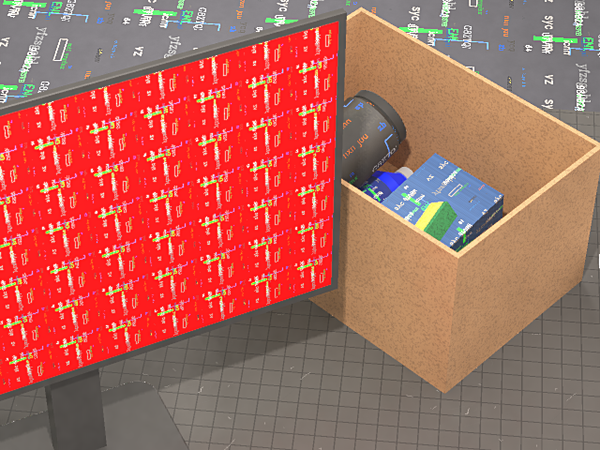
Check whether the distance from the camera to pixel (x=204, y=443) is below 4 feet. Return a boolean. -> false
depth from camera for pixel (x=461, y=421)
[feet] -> 6.7
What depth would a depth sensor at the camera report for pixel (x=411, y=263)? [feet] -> 6.5
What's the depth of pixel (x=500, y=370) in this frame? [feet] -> 6.8
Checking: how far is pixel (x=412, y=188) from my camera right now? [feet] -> 7.0
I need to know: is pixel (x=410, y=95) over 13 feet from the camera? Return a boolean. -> false
